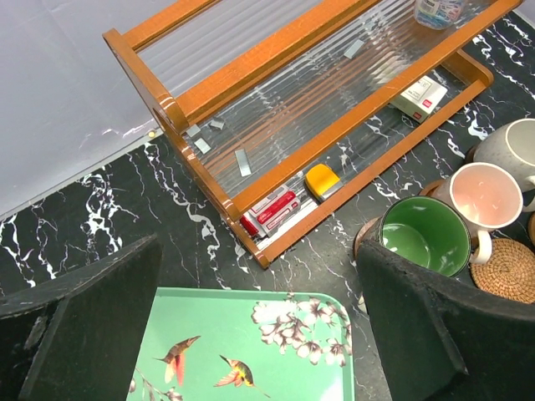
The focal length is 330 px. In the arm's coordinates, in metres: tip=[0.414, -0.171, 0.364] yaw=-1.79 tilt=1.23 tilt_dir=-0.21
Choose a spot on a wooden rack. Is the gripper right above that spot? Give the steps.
Wooden rack: at (177, 113)
Spot straight below the gripper: (268, 299)
Error right in the image ≈ -0.060 m
Error up in the image ≈ 0.107 m
Image right, in the arm's axes = (cos(yaw), sin(yaw)) = (cos(-1.79), sin(-1.79)) = (-0.217, -0.976)
Image up, in the arm's axes = (-sin(yaw), cos(yaw)) = (0.976, -0.217)
Move = error right * image right + error up * image up = -0.060 * (-0.217, -0.976) + 0.107 * (0.976, -0.217) = (0.117, 0.035) m
New position = tip + move = (0.414, -0.171) + (0.117, 0.035) = (0.531, -0.136) m
Distance to move = sqrt(0.117^2 + 0.035^2) = 0.122 m
Lined up (within 0.02 m)? 0.122 >= 0.02, so no
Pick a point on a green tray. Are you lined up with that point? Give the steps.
Green tray: at (290, 338)
Spot straight below the gripper: (268, 299)
Error right in the image ≈ 0.030 m
Error up in the image ≈ -0.053 m
Image right, in the arm's axes = (cos(yaw), sin(yaw)) = (cos(-1.79), sin(-1.79)) = (-0.217, -0.976)
Image up, in the arm's axes = (-sin(yaw), cos(yaw)) = (0.976, -0.217)
Move = error right * image right + error up * image up = 0.030 * (-0.217, -0.976) + (-0.053) * (0.976, -0.217) = (-0.058, -0.018) m
New position = tip + move = (0.414, -0.171) + (-0.058, -0.018) = (0.356, -0.189) m
Distance to move = sqrt((-0.058)^2 + (-0.018)^2) = 0.061 m
Lined up (within 0.02 m)? 0.061 >= 0.02, so no
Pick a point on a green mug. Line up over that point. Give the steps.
Green mug: at (420, 229)
Spot straight below the gripper: (268, 299)
Error right in the image ≈ 0.211 m
Error up in the image ≈ 0.089 m
Image right, in the arm's axes = (cos(yaw), sin(yaw)) = (cos(-1.79), sin(-1.79)) = (-0.217, -0.976)
Image up, in the arm's axes = (-sin(yaw), cos(yaw)) = (0.976, -0.217)
Move = error right * image right + error up * image up = 0.211 * (-0.217, -0.976) + 0.089 * (0.976, -0.217) = (0.041, -0.225) m
New position = tip + move = (0.414, -0.171) + (0.041, -0.225) = (0.455, -0.396) m
Distance to move = sqrt(0.041^2 + (-0.225)^2) = 0.229 m
Already lined up (within 0.02 m)? 0.229 >= 0.02, so no
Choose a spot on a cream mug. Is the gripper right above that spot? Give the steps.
Cream mug: at (507, 148)
Spot straight below the gripper: (268, 299)
Error right in the image ≈ 0.319 m
Error up in the image ≈ 0.184 m
Image right, in the arm's axes = (cos(yaw), sin(yaw)) = (cos(-1.79), sin(-1.79)) = (-0.217, -0.976)
Image up, in the arm's axes = (-sin(yaw), cos(yaw)) = (0.976, -0.217)
Move = error right * image right + error up * image up = 0.319 * (-0.217, -0.976) + 0.184 * (0.976, -0.217) = (0.110, -0.351) m
New position = tip + move = (0.414, -0.171) + (0.110, -0.351) = (0.524, -0.522) m
Distance to move = sqrt(0.110^2 + (-0.351)^2) = 0.368 m
Lined up (within 0.02 m)? 0.368 >= 0.02, so no
